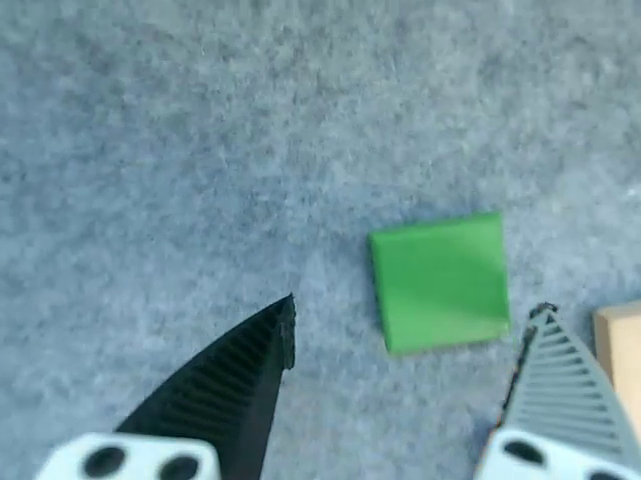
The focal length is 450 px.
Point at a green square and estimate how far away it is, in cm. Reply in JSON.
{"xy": [442, 277], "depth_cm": 12.3}
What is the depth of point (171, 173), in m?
0.128
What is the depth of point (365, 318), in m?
0.136
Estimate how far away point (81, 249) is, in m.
0.135
